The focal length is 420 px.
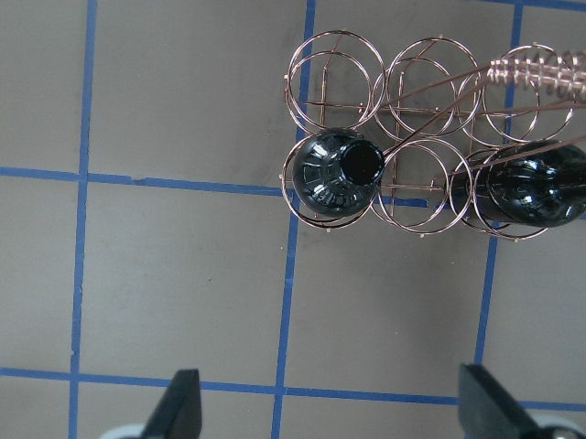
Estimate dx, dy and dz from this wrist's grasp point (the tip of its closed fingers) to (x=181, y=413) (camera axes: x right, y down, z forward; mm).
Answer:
(-44, -3, -39)

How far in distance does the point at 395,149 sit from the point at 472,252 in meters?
0.175

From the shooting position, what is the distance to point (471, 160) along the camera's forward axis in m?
0.484

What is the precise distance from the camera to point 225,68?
47.6 cm

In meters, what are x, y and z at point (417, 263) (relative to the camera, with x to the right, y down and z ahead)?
(0.141, 0.056, 0.501)

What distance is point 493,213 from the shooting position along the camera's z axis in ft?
1.256

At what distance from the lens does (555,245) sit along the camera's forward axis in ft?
1.650

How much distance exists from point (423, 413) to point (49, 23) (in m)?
0.629

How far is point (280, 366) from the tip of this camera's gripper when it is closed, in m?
0.369

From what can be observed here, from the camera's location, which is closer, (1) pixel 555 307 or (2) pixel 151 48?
(2) pixel 151 48

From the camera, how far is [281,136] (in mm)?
485

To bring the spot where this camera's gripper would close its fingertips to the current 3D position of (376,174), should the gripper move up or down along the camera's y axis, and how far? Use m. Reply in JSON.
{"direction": "up", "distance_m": 0.084}

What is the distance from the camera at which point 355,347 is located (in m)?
0.508

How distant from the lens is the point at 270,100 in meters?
0.481

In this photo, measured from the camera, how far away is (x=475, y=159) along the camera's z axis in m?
0.489

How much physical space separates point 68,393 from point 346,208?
42.0 cm

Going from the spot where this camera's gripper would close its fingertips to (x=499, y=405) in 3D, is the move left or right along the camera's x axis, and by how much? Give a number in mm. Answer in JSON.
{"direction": "right", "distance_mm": 45}

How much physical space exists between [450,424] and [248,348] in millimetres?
267

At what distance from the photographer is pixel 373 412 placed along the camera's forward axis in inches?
20.29

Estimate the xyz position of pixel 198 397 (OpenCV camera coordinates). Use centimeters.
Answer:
(-3.4, 6.1, 14.2)

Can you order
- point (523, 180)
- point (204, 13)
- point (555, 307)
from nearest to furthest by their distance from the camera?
1. point (523, 180)
2. point (204, 13)
3. point (555, 307)

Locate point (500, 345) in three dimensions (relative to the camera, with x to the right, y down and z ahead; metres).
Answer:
(0.245, 0.156, 0.512)

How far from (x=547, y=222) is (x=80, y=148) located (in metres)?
0.476

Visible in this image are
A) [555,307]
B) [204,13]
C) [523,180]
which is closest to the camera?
[523,180]

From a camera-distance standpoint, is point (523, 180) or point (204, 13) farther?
point (204, 13)

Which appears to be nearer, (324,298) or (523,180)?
(523,180)

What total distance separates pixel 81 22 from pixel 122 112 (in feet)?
0.351
